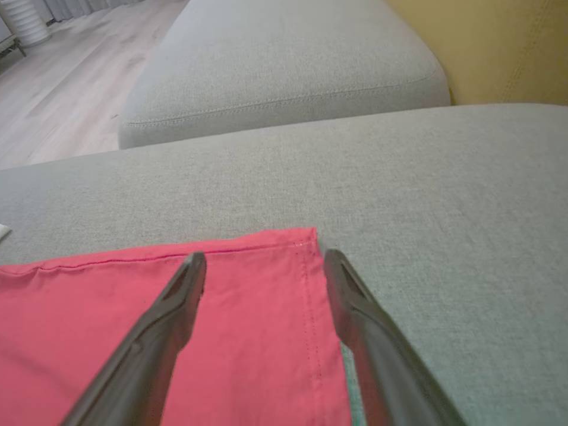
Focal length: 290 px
straight-line distance the point at <336, 410> to the point at <393, 262> (inches): 4
the point at <155, 392> → the point at <201, 151> length (inches): 11
the point at <205, 247> z-depth (inches): 8
the point at <336, 410> minus the point at <155, 392> depth (inches): 3
measured depth of the point at <553, 254> (inches): 7
distance from camera to the point at <393, 262> (inches): 7
